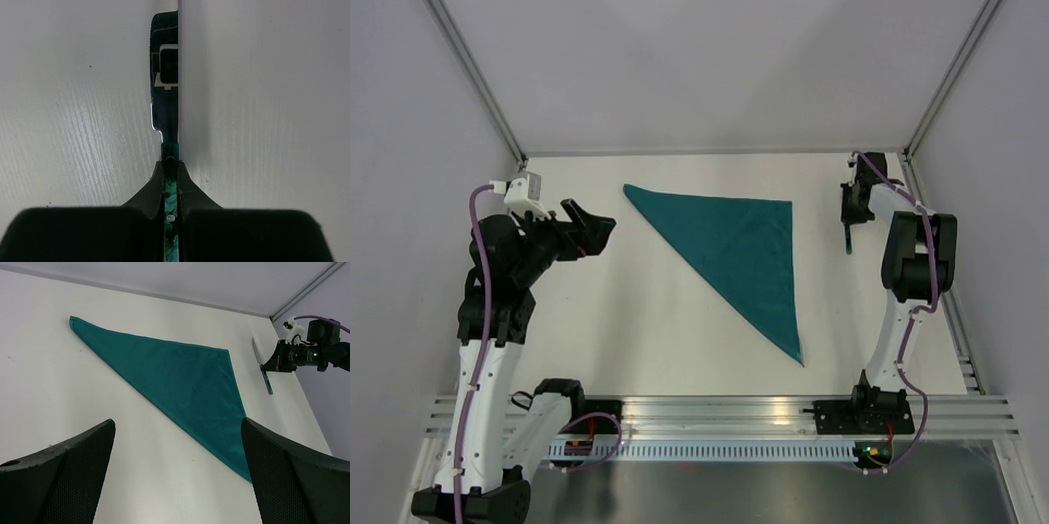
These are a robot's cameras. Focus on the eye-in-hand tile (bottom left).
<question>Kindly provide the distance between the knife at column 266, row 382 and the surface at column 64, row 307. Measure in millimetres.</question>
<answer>~643 mm</answer>
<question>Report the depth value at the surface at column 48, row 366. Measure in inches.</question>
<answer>~17.1 in</answer>
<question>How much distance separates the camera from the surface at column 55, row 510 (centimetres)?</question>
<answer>~7.9 cm</answer>
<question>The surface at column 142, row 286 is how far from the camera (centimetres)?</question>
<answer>~64.5 cm</answer>
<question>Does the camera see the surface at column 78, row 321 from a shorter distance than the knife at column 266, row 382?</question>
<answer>Yep</answer>
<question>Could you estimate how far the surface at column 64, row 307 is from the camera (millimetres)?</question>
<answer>~505 mm</answer>
